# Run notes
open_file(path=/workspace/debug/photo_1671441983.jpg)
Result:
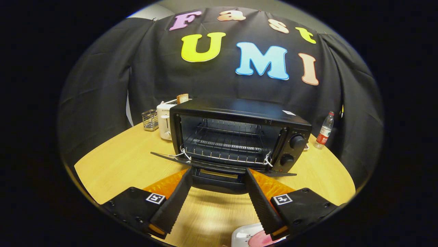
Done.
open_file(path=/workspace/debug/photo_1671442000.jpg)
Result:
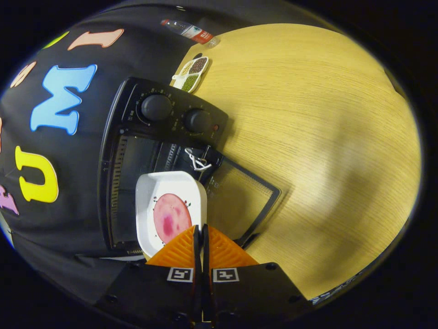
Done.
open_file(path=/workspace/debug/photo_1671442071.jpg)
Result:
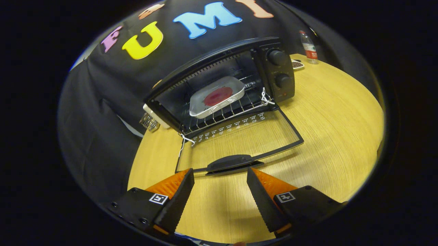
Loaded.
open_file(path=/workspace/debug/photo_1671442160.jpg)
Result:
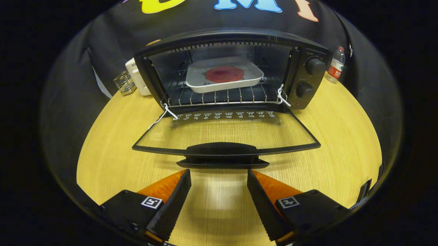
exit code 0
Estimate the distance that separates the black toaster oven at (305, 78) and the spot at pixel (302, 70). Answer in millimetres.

~19 mm

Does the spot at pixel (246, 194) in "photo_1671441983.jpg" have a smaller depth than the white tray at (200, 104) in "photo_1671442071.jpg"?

yes

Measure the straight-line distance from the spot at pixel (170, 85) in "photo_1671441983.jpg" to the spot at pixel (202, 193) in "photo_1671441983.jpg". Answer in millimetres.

~752 mm

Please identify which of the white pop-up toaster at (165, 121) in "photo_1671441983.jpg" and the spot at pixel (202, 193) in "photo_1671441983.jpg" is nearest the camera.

the spot at pixel (202, 193) in "photo_1671441983.jpg"

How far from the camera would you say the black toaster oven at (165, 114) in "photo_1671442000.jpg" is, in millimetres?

~155 mm

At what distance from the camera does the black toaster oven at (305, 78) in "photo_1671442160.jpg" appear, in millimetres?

~174 mm

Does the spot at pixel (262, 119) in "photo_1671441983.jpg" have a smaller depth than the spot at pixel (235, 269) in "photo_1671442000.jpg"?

no

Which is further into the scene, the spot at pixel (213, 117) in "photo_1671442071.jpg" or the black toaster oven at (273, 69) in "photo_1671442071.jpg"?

the spot at pixel (213, 117) in "photo_1671442071.jpg"

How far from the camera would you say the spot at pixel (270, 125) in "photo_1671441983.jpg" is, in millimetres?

~213 mm

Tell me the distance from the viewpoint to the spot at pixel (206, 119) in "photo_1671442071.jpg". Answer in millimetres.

~279 mm

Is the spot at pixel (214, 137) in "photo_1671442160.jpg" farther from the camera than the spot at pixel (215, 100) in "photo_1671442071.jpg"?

no

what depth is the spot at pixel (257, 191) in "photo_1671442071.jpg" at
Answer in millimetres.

~96 mm

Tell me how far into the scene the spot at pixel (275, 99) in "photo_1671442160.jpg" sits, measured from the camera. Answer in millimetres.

~231 mm

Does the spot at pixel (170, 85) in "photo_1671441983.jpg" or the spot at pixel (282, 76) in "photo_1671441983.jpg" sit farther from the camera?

the spot at pixel (170, 85) in "photo_1671441983.jpg"

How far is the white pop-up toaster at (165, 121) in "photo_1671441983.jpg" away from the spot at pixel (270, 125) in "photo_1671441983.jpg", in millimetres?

~362 mm

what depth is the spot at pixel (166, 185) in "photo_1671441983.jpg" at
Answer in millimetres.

~89 mm

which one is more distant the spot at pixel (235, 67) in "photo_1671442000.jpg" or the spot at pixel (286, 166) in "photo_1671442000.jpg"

the spot at pixel (235, 67) in "photo_1671442000.jpg"

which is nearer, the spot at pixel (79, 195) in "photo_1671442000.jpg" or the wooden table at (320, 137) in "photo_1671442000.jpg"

the wooden table at (320, 137) in "photo_1671442000.jpg"

